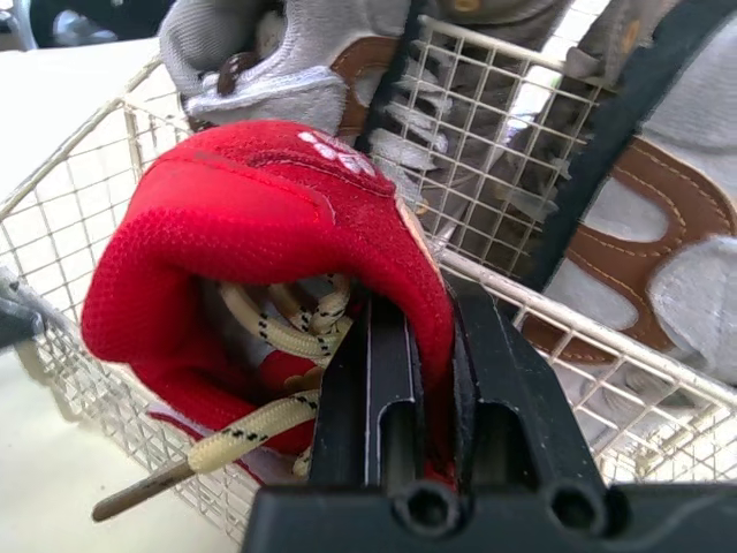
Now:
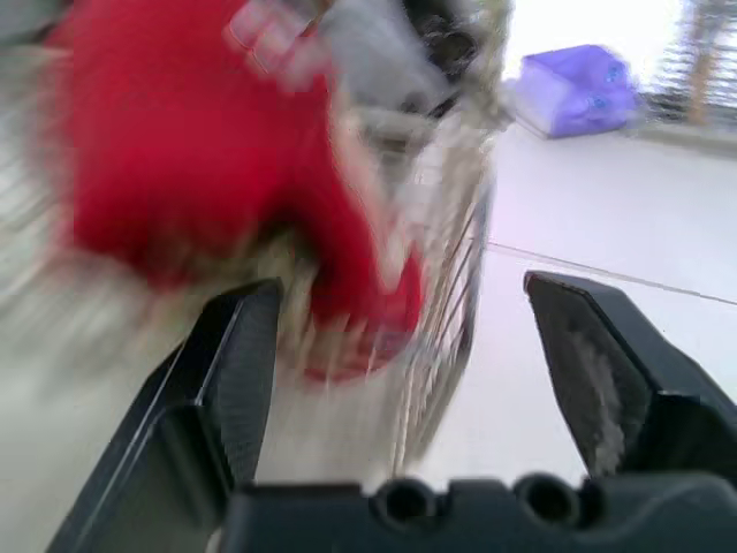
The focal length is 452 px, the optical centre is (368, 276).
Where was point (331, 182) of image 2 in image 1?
moved
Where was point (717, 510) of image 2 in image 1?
on the gripper
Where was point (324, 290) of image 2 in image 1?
moved
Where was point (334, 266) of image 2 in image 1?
moved
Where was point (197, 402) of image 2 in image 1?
on the gripper
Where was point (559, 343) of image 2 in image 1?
on the gripper
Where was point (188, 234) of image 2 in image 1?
moved
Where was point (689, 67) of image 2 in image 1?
out of view
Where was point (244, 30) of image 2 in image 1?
moved
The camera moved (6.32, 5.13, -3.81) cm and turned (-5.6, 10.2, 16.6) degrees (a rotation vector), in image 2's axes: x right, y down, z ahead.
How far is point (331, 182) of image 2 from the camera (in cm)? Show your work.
Match in image 1: it moved, so can't triangulate
Depth ≈ 9.4 cm
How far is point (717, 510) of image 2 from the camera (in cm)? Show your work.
Match in image 1: it moves with the camera, so can't triangulate
Depth ≈ 5.0 cm
